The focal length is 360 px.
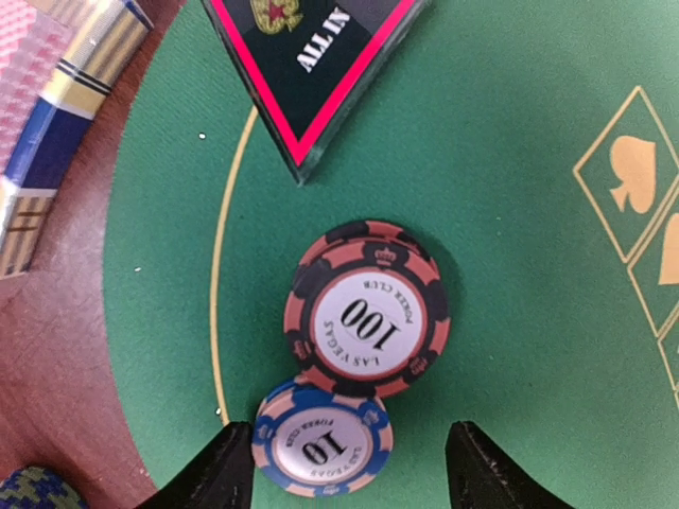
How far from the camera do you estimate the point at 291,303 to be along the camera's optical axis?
81 millimetres

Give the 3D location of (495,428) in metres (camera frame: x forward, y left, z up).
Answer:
(0.106, -0.052, -0.061)

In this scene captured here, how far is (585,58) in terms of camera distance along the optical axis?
9.2cm

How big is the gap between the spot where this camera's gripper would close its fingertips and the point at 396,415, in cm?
1.8

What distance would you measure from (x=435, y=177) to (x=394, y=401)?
0.215 ft

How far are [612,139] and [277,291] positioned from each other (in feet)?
0.398

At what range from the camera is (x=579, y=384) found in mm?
108

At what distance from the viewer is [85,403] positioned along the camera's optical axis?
94 millimetres

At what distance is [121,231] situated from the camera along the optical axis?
87 mm

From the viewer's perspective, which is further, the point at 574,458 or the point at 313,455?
the point at 574,458

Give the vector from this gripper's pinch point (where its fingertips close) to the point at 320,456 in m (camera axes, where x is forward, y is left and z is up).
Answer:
(-0.003, 0.008, -0.003)

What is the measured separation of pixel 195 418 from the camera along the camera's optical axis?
0.316ft

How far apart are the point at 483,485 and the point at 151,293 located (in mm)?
101

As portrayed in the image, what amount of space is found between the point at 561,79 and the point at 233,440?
5.78 inches

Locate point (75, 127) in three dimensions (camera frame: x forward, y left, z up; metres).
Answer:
(0.078, 0.077, 0.035)

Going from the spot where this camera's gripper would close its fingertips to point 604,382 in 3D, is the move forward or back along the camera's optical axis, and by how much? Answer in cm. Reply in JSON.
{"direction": "forward", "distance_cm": 1.7}

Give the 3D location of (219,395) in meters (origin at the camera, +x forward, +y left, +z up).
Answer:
(0.096, 0.037, -0.042)

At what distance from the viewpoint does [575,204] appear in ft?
0.322

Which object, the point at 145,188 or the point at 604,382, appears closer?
the point at 145,188

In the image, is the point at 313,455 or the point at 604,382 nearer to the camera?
the point at 313,455

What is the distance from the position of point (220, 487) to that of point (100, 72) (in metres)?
0.113

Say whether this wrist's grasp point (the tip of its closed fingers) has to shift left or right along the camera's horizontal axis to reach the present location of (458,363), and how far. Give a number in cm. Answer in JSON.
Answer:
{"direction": "right", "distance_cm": 3.3}

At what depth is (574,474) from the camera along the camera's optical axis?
4.56 inches

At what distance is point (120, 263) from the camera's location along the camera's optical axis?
3.49 inches

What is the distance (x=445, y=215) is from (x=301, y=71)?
53mm
